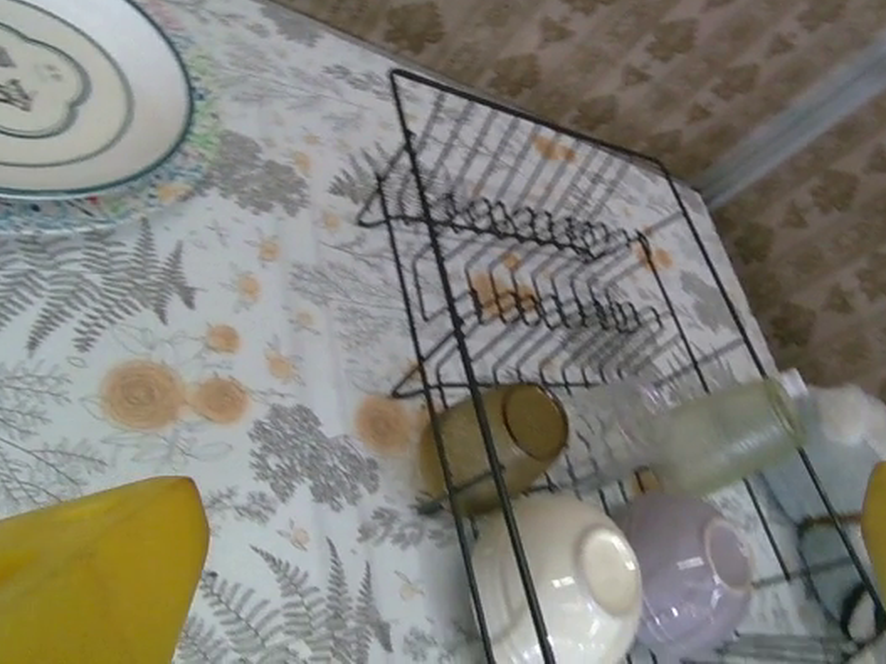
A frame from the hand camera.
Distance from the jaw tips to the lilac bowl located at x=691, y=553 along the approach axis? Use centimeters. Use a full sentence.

Moving straight along its axis, the tool tip reaches the level of the lilac bowl after 23.9 centimetres.

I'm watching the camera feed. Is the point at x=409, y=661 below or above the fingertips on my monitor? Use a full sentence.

In the picture, the point at x=409, y=661 is below the fingertips.

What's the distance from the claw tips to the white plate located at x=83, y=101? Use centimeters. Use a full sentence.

The gap from the gripper tips to the white plate is around 43.3 centimetres.

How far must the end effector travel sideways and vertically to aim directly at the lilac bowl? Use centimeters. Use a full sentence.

The end effector points straight at the lilac bowl after shifting 11.5 centimetres right and 29.6 centimetres down.

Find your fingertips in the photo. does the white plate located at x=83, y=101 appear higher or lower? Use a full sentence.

The white plate located at x=83, y=101 is higher in the photo.

